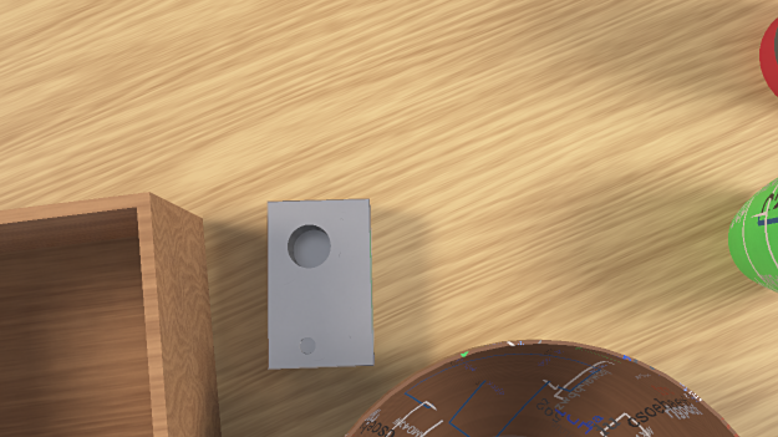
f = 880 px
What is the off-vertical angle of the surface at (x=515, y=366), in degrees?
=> 32
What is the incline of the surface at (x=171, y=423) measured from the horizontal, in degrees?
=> 88
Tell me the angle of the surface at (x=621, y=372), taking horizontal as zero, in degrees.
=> 76
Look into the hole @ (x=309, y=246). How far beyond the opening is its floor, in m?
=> 0.02
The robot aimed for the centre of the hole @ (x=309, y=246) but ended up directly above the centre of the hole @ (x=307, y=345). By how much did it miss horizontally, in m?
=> 0.04
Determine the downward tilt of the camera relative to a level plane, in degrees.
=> 84
